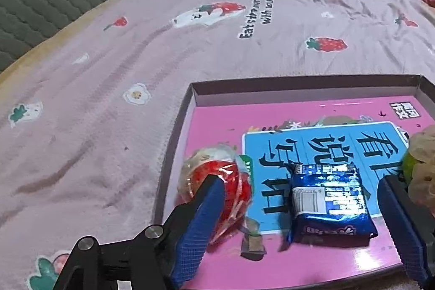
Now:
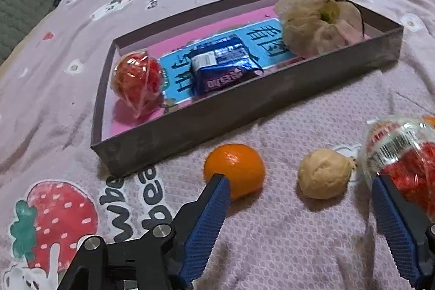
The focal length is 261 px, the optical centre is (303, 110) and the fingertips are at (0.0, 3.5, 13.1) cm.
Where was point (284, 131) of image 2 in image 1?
out of view
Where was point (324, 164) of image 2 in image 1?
out of view
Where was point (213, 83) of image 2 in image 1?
[313, 231]
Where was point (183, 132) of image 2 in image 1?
out of view
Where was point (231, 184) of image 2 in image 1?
out of view
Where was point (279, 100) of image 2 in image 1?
[383, 276]
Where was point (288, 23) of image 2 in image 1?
[424, 182]
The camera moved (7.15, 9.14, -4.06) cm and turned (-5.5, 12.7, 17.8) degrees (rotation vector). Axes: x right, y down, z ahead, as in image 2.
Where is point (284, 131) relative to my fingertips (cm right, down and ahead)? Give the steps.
Same point in image 1: out of view, so can't triangulate
Estimated depth ≈ 19.4 cm
Right of the camera = (x - centre x) × depth / focal length = (284 - 303) × 19.4 / 261 = -1.4 cm
Down from the camera = (y - centre y) × depth / focal length = (131 - 110) × 19.4 / 261 = 1.6 cm
Offset = (right, down, depth) - fingertips = (-1.4, 1.6, 19.4) - (0.0, 3.5, 13.1) = (-1.4, -1.9, 6.3) cm
If I closed now, would that point be between the fingertips? no
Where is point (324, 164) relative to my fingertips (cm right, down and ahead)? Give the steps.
Same point in image 1: out of view, so can't triangulate
Estimated depth ≈ 15.1 cm
Right of the camera = (x - centre x) × depth / focal length = (324 - 303) × 15.1 / 261 = 1.2 cm
Down from the camera = (y - centre y) × depth / focal length = (164 - 110) × 15.1 / 261 = 3.1 cm
Offset = (right, down, depth) - fingertips = (1.2, 3.1, 15.1) - (0.0, 3.5, 13.1) = (1.2, -0.4, 2.0) cm
If I closed now, would that point be between the fingertips? no
